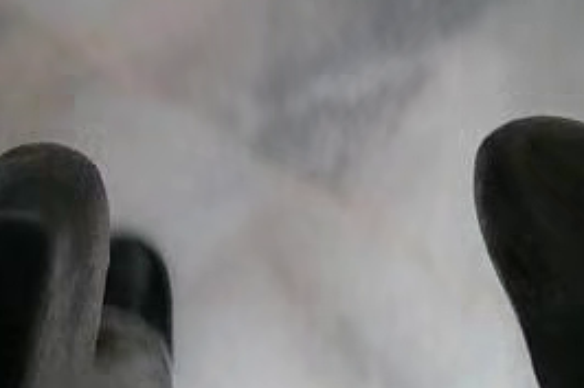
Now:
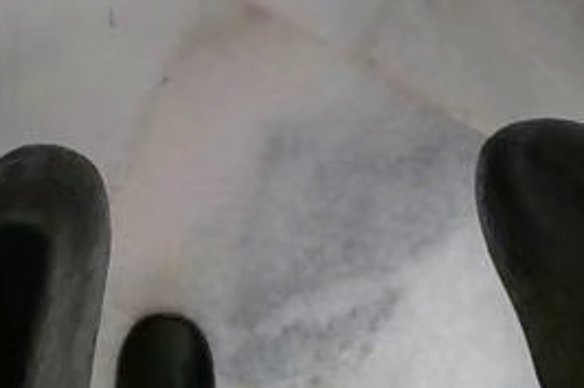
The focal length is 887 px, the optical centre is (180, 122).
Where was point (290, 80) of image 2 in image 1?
out of view
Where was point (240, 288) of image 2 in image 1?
[269, 64]
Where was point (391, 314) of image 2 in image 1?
[421, 91]
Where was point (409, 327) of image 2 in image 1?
[438, 104]
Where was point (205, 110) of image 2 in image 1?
out of view
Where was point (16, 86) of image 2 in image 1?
out of view
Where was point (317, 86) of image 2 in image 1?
out of view
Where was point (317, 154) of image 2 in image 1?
out of view
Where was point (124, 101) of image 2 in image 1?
out of view
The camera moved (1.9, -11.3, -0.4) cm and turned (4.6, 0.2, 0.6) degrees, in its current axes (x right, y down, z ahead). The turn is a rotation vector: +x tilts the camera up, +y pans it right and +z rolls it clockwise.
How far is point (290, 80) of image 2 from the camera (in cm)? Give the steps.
In image 1: out of view, so can't triangulate
Depth by eye ≈ 66.9 cm
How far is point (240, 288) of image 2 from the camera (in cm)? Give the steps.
In image 1: (269, 64)
Lens distortion: small
With the camera's turn undone = (269, 64) rotated by (-4.6, -0.2, -0.6) degrees = (265, 134)
Disparity in y = 134 - 288 = -154 px
Pixels from centre = 134 - 122 = 12 px
Depth = (focal length × move down - pixels from centre × move ahead) / disparity = (887 × (-11.3) - 12 × (-0.4)) / (-154) = (-10023.1 - (-4.8)) / (-154) = -10018.3 / (-154) = 65.1 cm
